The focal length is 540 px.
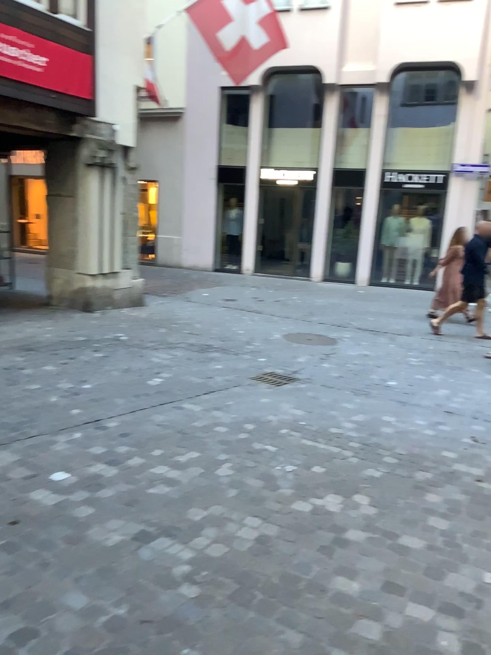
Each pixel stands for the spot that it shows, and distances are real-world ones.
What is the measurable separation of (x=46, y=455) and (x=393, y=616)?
2.03 m

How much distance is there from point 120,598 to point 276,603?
557mm

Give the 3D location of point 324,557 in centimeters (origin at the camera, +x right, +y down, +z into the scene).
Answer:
(34, 100, 228)

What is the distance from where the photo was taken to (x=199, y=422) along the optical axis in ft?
12.6

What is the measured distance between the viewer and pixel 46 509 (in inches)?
98.0

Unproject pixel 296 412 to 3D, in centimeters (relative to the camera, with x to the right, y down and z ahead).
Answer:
(41, 72, 425)

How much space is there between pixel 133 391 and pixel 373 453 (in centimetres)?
197

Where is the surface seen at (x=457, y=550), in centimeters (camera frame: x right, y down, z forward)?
(96, 103, 243)

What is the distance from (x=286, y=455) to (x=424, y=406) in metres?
1.85

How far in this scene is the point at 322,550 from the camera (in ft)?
7.66

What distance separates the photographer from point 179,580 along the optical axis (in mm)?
2045

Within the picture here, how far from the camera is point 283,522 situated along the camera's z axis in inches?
100

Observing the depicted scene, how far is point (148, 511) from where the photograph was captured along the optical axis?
2.54 m

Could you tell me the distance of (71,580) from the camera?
1.99m

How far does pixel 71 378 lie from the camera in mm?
4594

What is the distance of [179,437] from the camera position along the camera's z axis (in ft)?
11.5

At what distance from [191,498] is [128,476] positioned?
16.4 inches
